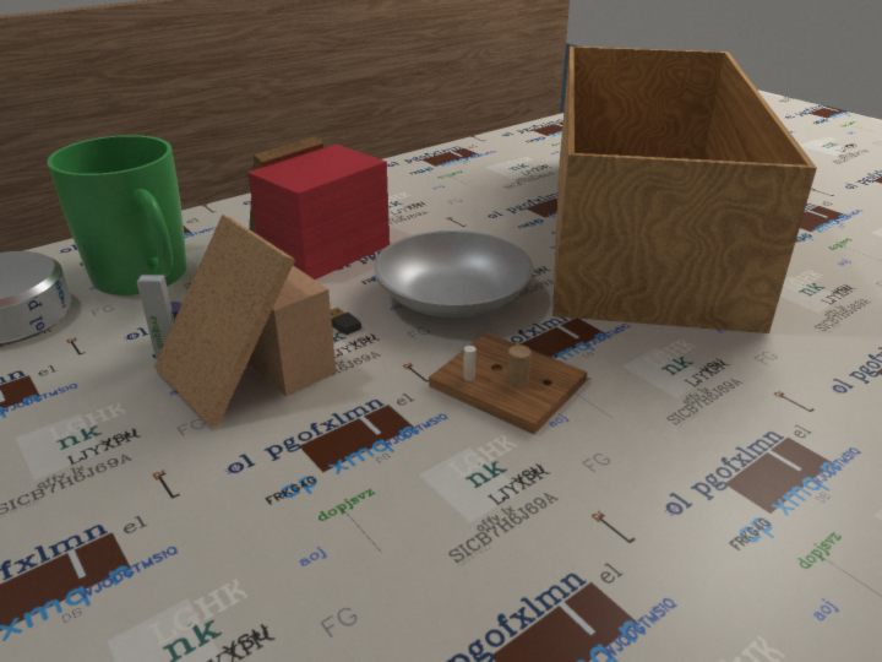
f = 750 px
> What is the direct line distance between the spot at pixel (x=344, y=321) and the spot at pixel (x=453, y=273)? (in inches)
4.4 in
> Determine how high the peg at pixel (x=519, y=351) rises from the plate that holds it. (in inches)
0.9 in
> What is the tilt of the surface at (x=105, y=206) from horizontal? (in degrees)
88 deg
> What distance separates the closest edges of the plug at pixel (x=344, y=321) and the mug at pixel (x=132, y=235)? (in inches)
4.6 in
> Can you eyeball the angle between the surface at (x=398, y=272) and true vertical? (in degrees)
49 deg
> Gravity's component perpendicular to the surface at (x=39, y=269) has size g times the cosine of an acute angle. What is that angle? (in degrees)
0 deg
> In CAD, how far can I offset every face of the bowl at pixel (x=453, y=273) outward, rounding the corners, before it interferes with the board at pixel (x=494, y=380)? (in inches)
0.6 in
